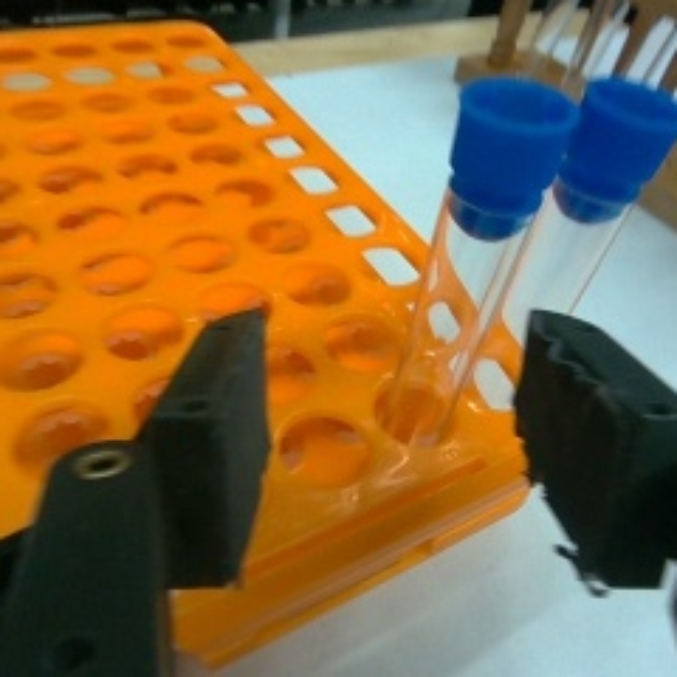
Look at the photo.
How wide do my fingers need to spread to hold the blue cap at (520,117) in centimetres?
1.5 centimetres
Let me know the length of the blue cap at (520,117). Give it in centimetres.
2.2 centimetres
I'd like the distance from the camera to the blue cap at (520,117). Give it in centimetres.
8.6 centimetres
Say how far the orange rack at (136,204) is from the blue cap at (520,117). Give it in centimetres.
12.0 centimetres
